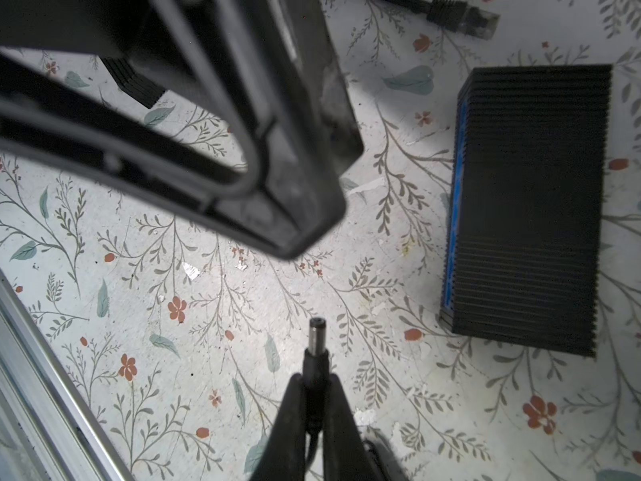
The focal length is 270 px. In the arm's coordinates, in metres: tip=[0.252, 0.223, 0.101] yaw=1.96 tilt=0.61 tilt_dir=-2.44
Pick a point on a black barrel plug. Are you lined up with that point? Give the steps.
Black barrel plug: at (317, 346)
Spot straight below the gripper: (312, 388)
Offset right in the image ~ 0.003 m
Offset up in the image ~ 0.016 m
Image right, in the arm's axes = (cos(yaw), sin(yaw)) = (cos(1.96), sin(1.96)) = (-0.379, 0.925)
Image up, in the arm's axes = (-sin(yaw), cos(yaw)) = (-0.925, -0.379)
Move = offset right * image right + offset up * image up = 0.003 * (-0.379, 0.925) + 0.016 * (-0.925, -0.379) = (-0.016, -0.003) m
Target = tip + move = (0.252, 0.223) + (-0.016, -0.003) = (0.236, 0.220) m
Length of the move = sqrt((-0.016)**2 + (-0.003)**2) = 0.016 m
Lined up (within 0.02 m)? 0.016 < 0.02, so yes
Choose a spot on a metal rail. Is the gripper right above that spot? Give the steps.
Metal rail: at (28, 354)
Spot straight below the gripper: (312, 388)
Offset right in the image ~ -0.285 m
Offset up in the image ~ -0.033 m (measured in the arm's xy plane; from this camera angle, the point appears above the landing spot)
Image right, in the arm's axes = (cos(yaw), sin(yaw)) = (cos(1.96), sin(1.96)) = (-0.379, 0.925)
Image up, in the arm's axes = (-sin(yaw), cos(yaw)) = (-0.925, -0.379)
Move = offset right * image right + offset up * image up = -0.285 * (-0.379, 0.925) + (-0.033) * (-0.925, -0.379) = (0.139, -0.251) m
Target = tip + move = (0.252, 0.223) + (0.139, -0.251) = (0.391, -0.028) m
Length of the move = sqrt(0.139**2 + (-0.251)**2) = 0.287 m
Lined up (within 0.02 m)? 0.287 >= 0.02, so no
